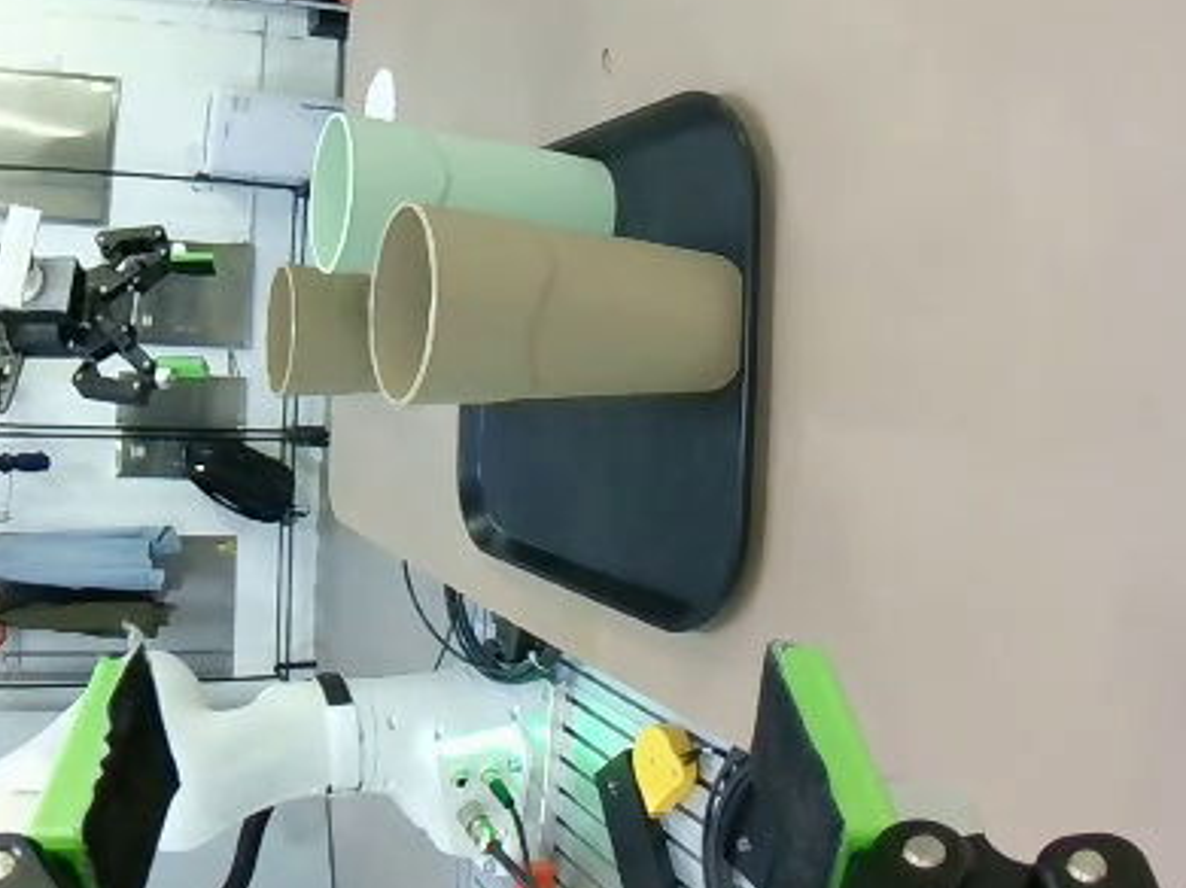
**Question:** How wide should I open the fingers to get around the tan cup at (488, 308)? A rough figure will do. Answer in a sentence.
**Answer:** The span of the tan cup at (488, 308) from edge to edge is 0.07 meters.

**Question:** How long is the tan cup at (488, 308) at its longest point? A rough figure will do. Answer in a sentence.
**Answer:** The physical length of the tan cup at (488, 308) comes to roughly 0.17 meters.

